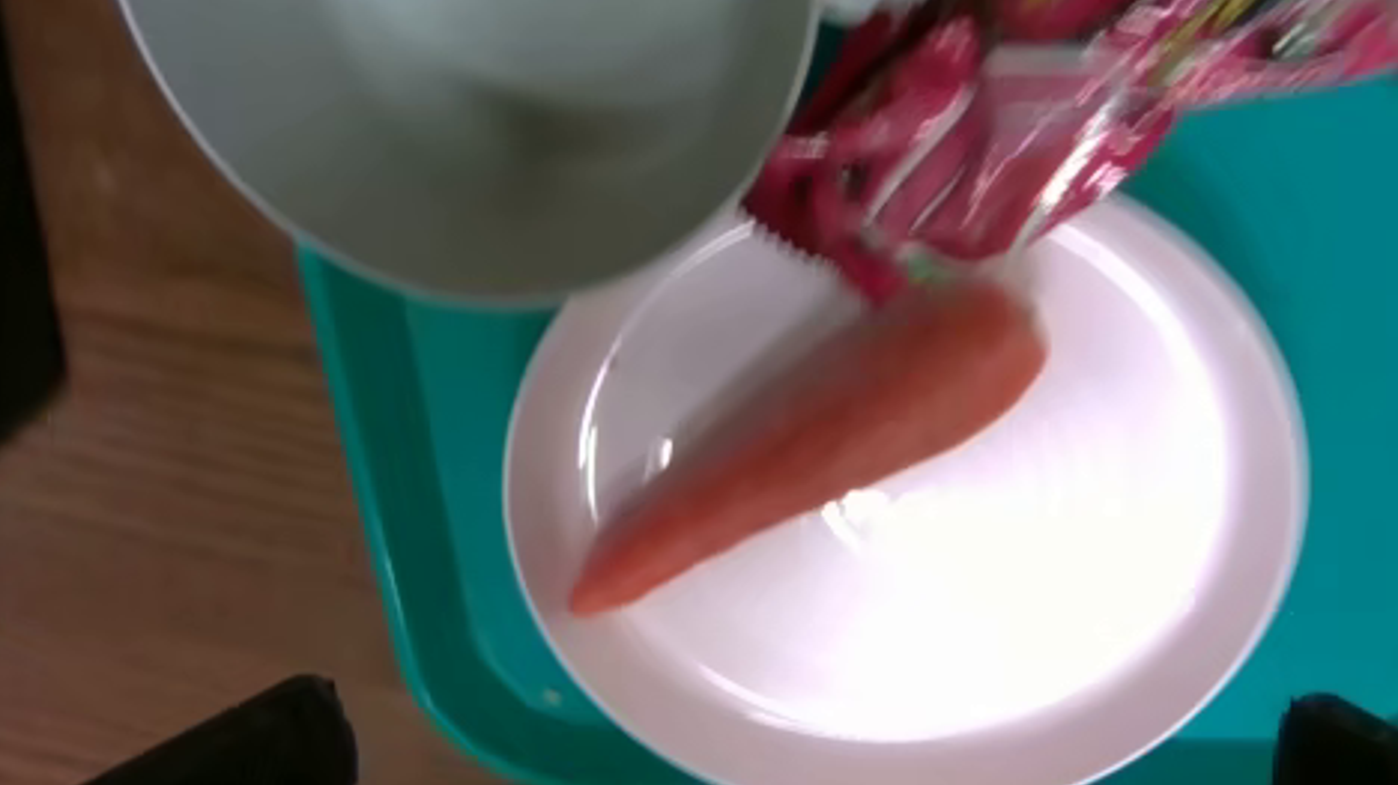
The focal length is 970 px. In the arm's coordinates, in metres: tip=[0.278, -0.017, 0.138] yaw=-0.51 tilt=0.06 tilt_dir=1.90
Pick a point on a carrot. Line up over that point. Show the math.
Carrot: pixel (915, 380)
Spot straight below the gripper: (841, 289)
Gap right in the picture ≈ 0.016 m
Gap up in the picture ≈ -0.010 m
Picture right, in the arm's axes = (cos(yaw), sin(yaw)) = (cos(-0.51), sin(-0.51)) = (0.873, -0.488)
Picture up, in the arm's axes = (-sin(yaw), cos(yaw)) = (0.488, 0.873)
Move = gap right × picture right + gap up × picture up = 0.016 × (0.873, -0.488) + (-0.010) × (0.488, 0.873) = (0.009, -0.017) m
Goal = tip + move = (0.278, -0.017) + (0.009, -0.017) = (0.287, -0.034) m
Distance to move = √(0.009² + (-0.017)²) = 0.019 m
Already lined up (within 0.02 m)? 0.019 < 0.02, so yes
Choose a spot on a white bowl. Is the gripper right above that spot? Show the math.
White bowl: pixel (476, 37)
Spot straight below the gripper: (841, 289)
Gap right in the picture ≈ -0.076 m
Gap up in the picture ≈ 0.055 m
Picture right, in the arm's axes = (cos(yaw), sin(yaw)) = (cos(-0.51), sin(-0.51)) = (0.873, -0.488)
Picture up, in the arm's axes = (-sin(yaw), cos(yaw)) = (0.488, 0.873)
Move = gap right × picture right + gap up × picture up = -0.076 × (0.873, -0.488) + 0.055 × (0.488, 0.873) = (-0.040, 0.085) m
Goal = tip + move = (0.278, -0.017) + (-0.040, 0.085) = (0.238, 0.068) m
Distance to move = √((-0.040)² + 0.085²) = 0.094 m
Lined up (within 0.02 m)? 0.094 ≥ 0.02, so no
